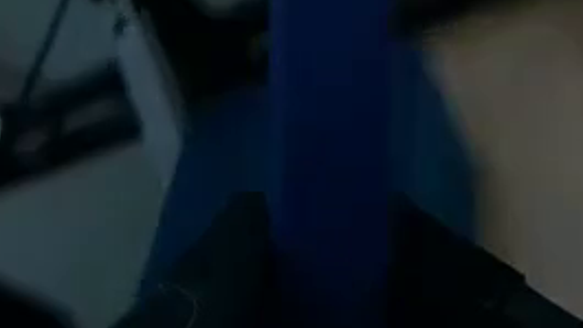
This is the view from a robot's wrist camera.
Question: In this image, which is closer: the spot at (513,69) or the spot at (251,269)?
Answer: The spot at (251,269).

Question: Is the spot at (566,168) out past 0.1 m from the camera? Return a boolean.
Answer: True

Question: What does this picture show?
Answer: It's a very dark, blurry close-up of a tall blue shape running down the middle, with dark shapes at the bottom and paler grey and tan areas to the sides.

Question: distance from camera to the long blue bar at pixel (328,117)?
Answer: 0.082 m.

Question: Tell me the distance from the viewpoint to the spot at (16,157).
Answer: 0.545 m.

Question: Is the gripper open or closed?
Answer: It's too dark and blurry to tell whether the gripper is open or closed.

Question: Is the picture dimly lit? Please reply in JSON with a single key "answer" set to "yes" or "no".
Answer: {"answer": "yes"}

